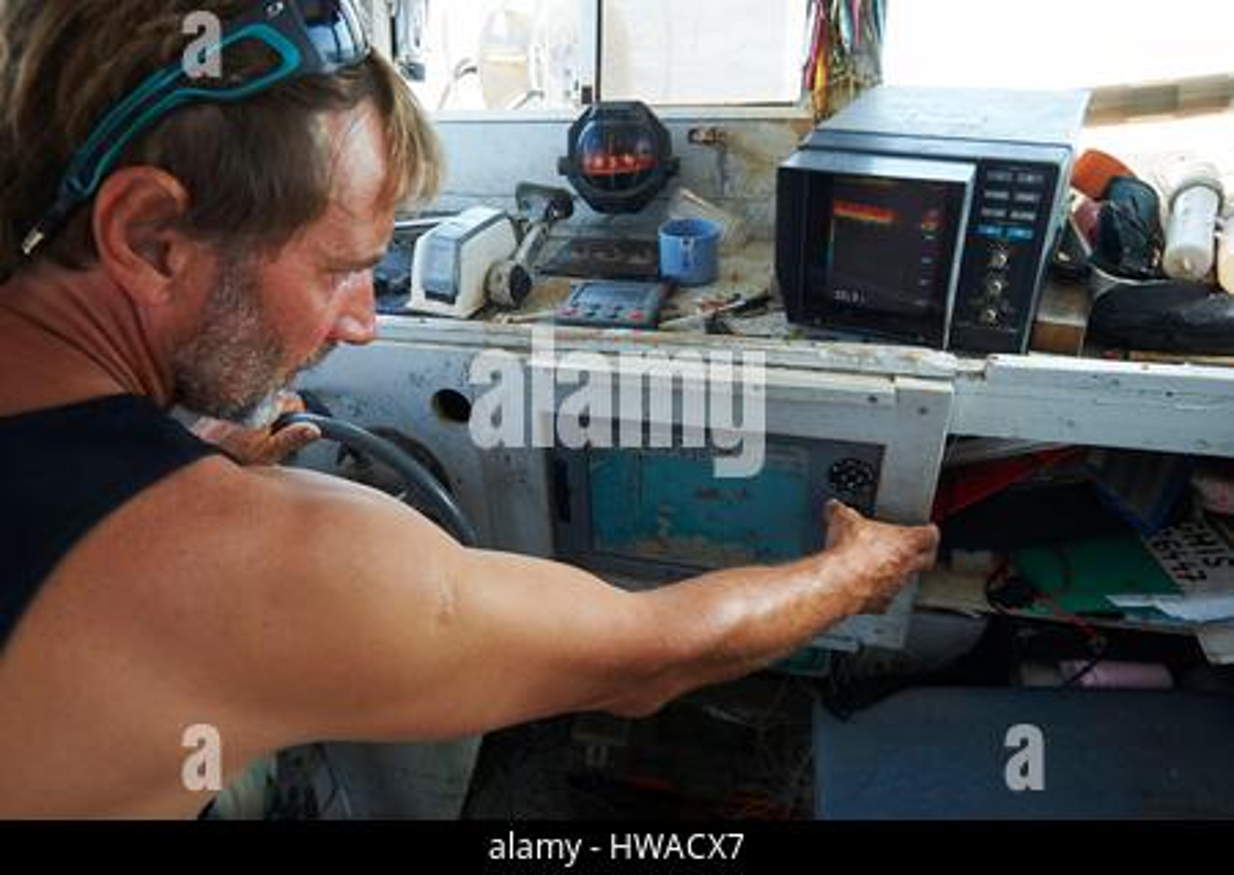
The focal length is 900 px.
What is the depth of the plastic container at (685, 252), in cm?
132.2
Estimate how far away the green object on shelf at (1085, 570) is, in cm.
128.5
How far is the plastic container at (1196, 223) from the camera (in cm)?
120.3
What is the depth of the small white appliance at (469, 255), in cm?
123.4
